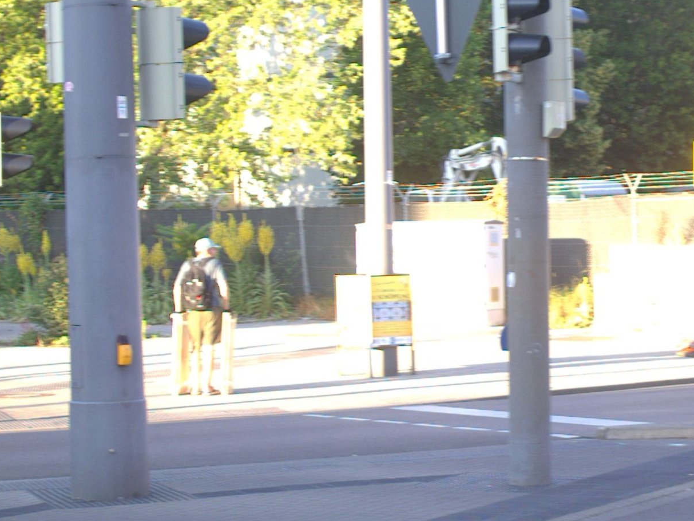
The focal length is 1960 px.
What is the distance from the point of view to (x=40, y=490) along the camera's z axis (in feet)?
44.9

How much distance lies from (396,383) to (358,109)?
102 feet

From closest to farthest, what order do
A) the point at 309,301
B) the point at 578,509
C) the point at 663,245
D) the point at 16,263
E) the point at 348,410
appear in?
the point at 578,509, the point at 348,410, the point at 663,245, the point at 309,301, the point at 16,263

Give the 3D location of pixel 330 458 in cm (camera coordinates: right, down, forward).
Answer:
(-13, 153, 1521)

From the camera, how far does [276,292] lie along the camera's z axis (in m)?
38.3

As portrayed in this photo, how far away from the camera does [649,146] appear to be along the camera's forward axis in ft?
242

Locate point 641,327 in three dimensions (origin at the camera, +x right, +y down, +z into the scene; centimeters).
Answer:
(493, 111, 3278)

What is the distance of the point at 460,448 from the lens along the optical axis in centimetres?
1567

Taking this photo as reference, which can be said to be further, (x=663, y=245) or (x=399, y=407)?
(x=663, y=245)

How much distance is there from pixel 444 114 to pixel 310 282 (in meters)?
26.7

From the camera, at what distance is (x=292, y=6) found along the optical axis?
52.1 meters

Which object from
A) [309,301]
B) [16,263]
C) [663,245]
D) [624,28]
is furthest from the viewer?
[624,28]

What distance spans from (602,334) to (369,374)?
7.74 m

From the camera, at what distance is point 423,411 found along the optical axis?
20282 mm

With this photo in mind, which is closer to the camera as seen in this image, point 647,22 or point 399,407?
point 399,407

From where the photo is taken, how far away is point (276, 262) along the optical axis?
39965mm

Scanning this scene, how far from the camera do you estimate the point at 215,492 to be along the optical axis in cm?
1314

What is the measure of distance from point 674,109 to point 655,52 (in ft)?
7.41

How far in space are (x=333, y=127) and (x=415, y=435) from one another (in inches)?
1470

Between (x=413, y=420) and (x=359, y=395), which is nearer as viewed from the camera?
(x=413, y=420)

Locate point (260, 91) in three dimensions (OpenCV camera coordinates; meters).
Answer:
(-2.54, -4.91, 57.63)

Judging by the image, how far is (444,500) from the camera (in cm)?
1227

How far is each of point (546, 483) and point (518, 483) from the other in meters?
0.50
